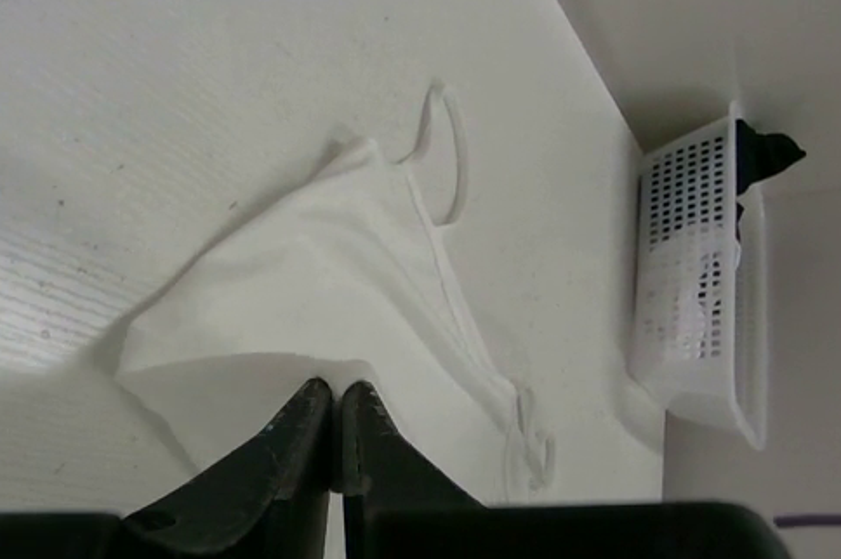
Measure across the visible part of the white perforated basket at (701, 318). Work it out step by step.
Actual size ≈ 31.7 cm
Edges: (698, 131), (698, 420)
Size in pixels = 420 − 131 = 289 px
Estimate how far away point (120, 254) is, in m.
0.249
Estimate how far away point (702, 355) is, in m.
0.659
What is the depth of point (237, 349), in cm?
29.0
